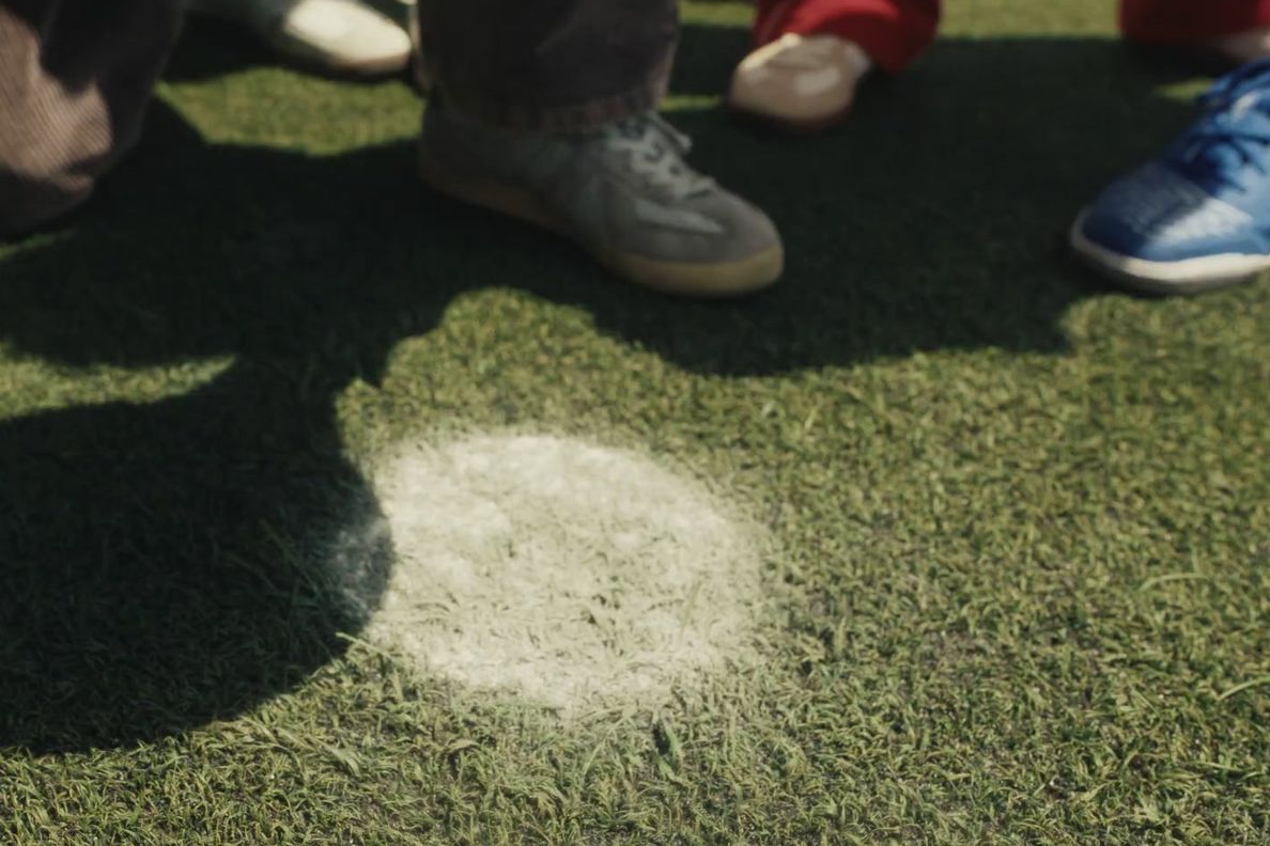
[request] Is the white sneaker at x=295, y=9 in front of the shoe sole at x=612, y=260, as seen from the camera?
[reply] no
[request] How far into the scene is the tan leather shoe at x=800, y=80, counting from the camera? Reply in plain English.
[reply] Approximately 48.6 inches.
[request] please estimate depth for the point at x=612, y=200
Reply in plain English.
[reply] Its depth is about 40.8 inches.
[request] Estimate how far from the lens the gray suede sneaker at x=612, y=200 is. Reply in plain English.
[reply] I'd estimate 40.8 inches.
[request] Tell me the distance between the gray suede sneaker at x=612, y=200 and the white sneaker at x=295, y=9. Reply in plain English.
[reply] Close to 17.2 inches.
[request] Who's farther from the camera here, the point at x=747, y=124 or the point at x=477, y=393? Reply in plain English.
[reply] The farther one is the point at x=747, y=124.
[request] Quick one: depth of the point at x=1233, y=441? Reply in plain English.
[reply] 35.9 inches or so.
